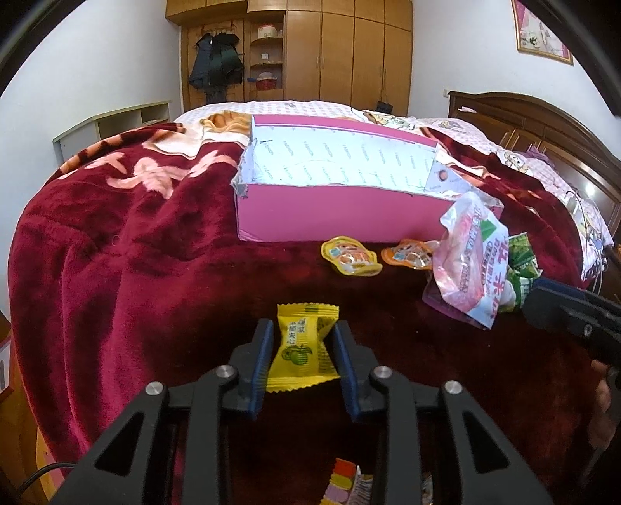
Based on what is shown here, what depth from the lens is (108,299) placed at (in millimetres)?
139

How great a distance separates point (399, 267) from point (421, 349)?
68mm

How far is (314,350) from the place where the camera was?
103mm

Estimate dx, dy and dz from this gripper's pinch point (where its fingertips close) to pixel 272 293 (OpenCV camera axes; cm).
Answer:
(-1.6, -1.9, 0.3)

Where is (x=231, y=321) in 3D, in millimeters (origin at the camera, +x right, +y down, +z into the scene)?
(-37, 29, 120)

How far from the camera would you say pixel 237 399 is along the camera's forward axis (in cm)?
6.8

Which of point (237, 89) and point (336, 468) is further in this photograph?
point (237, 89)

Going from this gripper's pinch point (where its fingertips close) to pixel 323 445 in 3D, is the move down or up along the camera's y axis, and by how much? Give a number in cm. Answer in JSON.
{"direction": "down", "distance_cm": 4.6}

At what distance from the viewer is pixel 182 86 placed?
2305mm

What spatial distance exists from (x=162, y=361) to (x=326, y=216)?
14.2 cm

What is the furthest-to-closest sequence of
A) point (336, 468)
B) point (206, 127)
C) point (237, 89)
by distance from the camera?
point (237, 89), point (206, 127), point (336, 468)

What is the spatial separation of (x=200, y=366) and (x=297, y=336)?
51 millimetres

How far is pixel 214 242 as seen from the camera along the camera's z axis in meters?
0.172

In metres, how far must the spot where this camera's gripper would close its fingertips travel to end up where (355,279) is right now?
0.048

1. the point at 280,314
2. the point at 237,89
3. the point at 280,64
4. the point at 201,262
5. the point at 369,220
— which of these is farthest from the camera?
the point at 237,89

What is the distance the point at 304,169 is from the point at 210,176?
0.125 meters

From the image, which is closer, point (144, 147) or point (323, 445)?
point (323, 445)

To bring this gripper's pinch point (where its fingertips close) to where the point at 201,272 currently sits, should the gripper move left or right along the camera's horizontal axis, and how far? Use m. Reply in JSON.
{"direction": "left", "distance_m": 0.065}

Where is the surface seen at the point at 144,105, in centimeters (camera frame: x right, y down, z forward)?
(-112.7, -115.7, 114.1)

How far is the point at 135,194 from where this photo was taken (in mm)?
258

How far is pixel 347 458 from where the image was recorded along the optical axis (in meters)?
0.079

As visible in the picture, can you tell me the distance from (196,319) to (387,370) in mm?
100

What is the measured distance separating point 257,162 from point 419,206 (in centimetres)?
21.2

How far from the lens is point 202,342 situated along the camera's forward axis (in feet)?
0.368

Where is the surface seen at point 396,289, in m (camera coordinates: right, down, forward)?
(0.064, 0.016, 0.150)

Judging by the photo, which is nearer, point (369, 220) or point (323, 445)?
point (323, 445)

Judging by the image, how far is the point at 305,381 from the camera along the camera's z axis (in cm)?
9.7
